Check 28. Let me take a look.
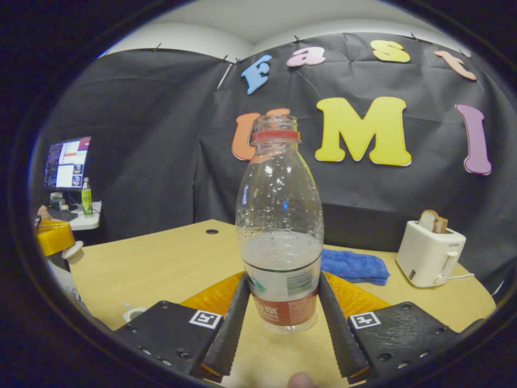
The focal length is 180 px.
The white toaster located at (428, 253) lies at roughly 24.0 centimetres from the camera.
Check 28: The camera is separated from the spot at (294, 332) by 11.4 centimetres.
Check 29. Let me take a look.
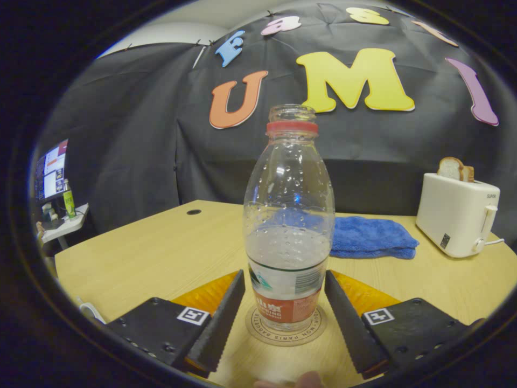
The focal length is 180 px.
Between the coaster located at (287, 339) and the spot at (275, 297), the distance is 6.9 centimetres.
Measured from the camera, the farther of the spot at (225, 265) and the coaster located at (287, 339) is the spot at (225, 265).
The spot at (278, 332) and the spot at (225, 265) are 16.1 centimetres apart.
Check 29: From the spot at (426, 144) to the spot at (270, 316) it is 57.6 centimetres.
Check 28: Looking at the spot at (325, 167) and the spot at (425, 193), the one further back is the spot at (325, 167).
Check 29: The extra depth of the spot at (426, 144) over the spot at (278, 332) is 19.0 centimetres.
